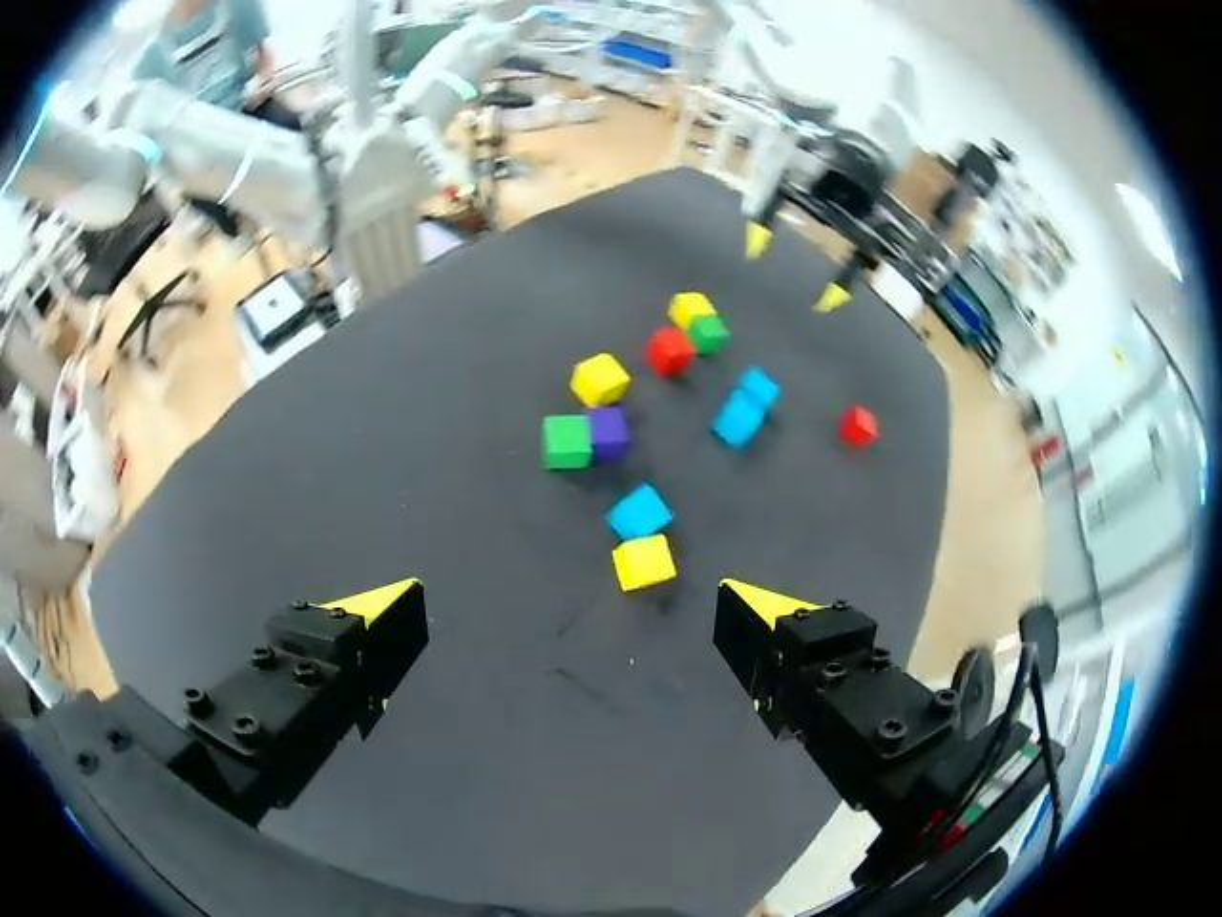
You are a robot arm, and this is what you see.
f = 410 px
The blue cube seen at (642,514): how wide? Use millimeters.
approx. 39 millimeters
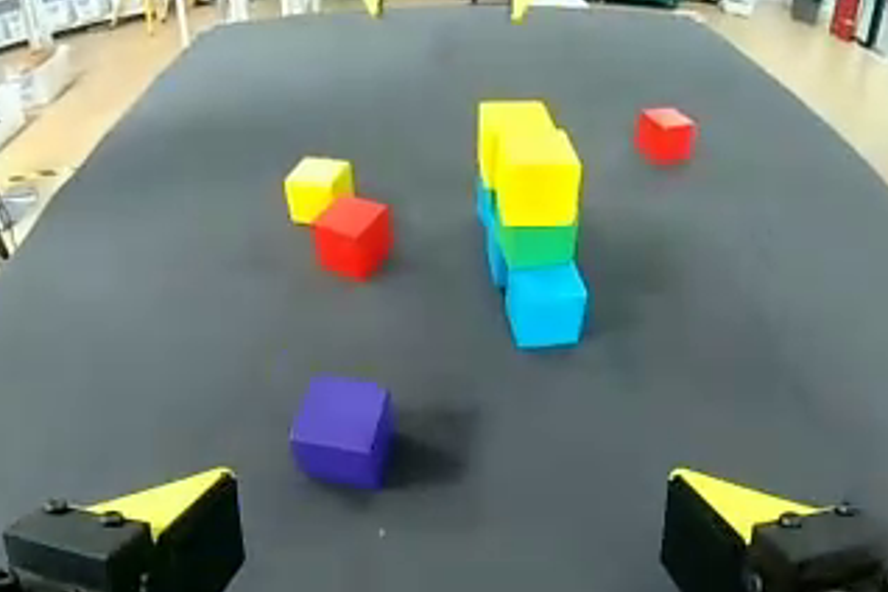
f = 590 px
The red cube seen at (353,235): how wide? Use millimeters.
approx. 39 millimeters
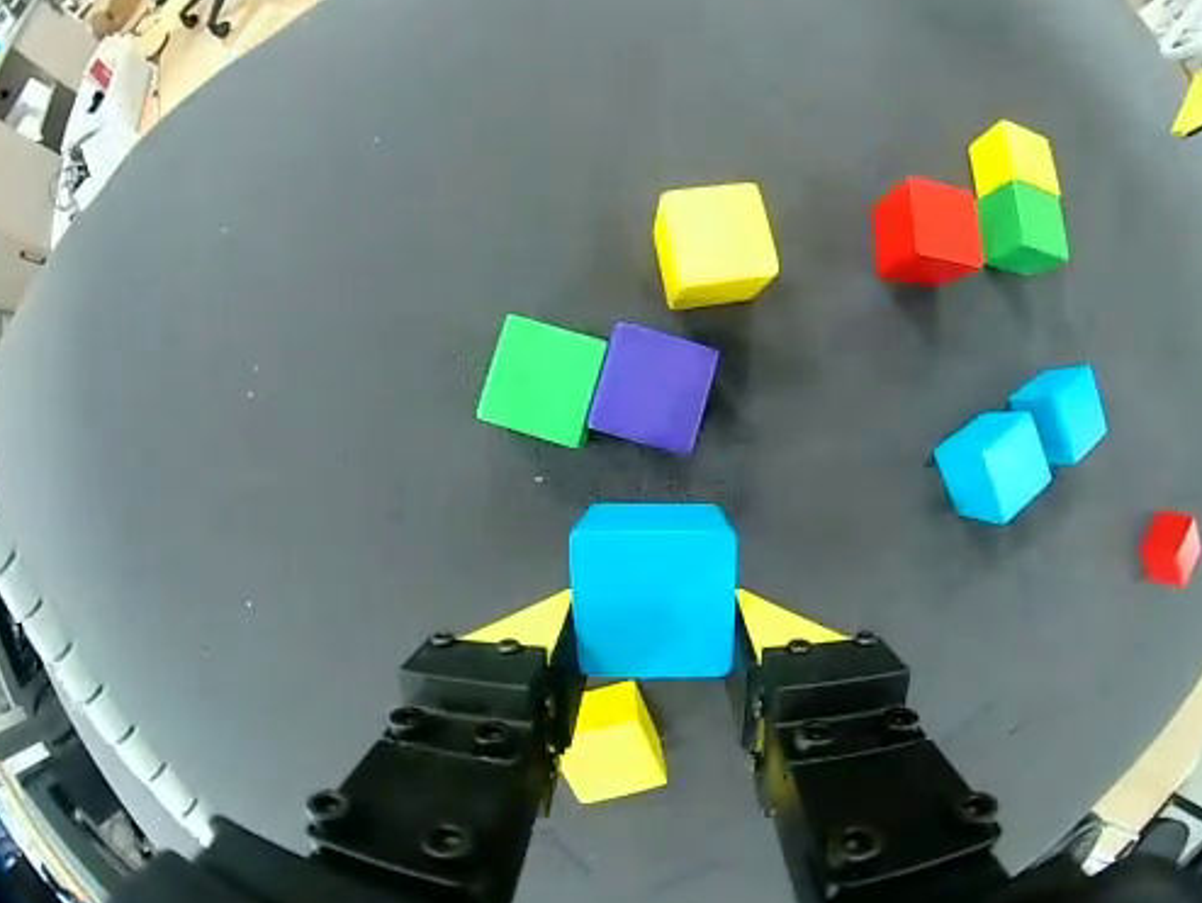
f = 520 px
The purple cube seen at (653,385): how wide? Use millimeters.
approx. 28 millimeters
